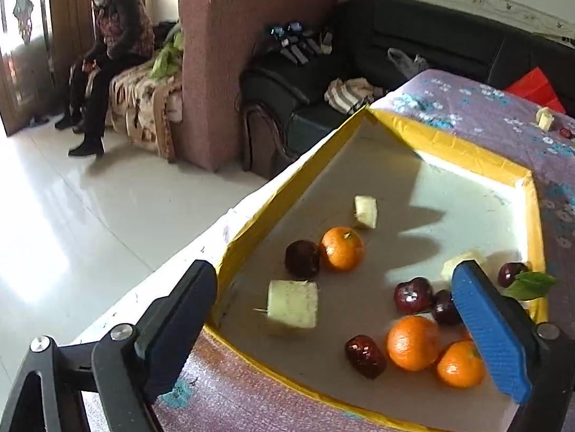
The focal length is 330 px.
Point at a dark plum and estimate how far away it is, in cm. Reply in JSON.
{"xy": [301, 257], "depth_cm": 22.8}
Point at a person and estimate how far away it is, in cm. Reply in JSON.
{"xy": [115, 50], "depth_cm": 155.6}
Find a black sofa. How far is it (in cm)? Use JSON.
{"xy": [443, 40], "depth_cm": 141.1}
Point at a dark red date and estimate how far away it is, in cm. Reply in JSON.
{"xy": [364, 356], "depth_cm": 17.8}
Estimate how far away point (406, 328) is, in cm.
18.3
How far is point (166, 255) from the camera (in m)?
1.112
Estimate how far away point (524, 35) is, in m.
1.275
